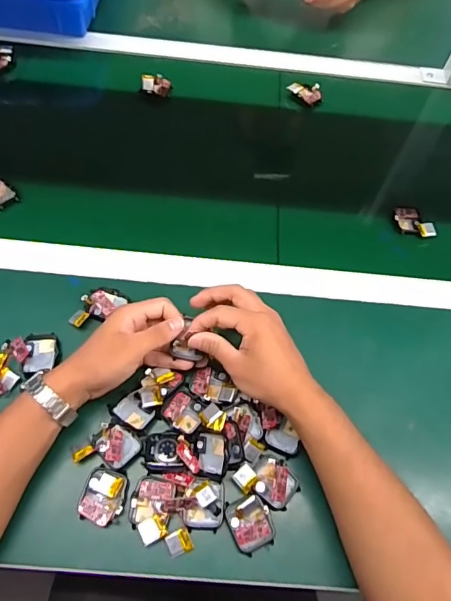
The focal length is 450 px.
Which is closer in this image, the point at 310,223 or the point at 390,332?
the point at 390,332

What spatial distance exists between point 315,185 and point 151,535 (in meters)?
0.927

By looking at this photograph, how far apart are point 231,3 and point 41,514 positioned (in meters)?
0.932

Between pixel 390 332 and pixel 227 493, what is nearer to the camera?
pixel 227 493

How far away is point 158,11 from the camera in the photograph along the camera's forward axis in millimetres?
787

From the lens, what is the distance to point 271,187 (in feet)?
3.927

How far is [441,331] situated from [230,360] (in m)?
0.292

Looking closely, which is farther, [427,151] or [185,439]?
[427,151]

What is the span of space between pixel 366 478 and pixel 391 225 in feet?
1.155

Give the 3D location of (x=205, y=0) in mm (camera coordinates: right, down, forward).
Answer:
(-40, -590, 887)

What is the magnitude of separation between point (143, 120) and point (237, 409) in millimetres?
964

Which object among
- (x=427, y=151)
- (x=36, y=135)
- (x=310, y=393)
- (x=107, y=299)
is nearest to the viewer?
(x=310, y=393)

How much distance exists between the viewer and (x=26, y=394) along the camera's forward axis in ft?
1.325

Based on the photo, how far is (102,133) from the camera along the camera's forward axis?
3.913 ft

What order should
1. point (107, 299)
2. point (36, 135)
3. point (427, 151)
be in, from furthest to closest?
point (36, 135) → point (427, 151) → point (107, 299)

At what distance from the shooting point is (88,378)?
409 mm

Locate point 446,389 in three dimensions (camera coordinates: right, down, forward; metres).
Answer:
(0.247, 0.099, 0.502)

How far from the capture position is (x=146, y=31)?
79.9 cm

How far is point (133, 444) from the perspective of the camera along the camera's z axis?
44.3 cm

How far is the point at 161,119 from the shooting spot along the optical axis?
1187mm

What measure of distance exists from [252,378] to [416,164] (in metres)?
0.711

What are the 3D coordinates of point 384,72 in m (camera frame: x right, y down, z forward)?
(0.270, -0.386, 0.764)

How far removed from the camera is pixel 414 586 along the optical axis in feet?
1.119
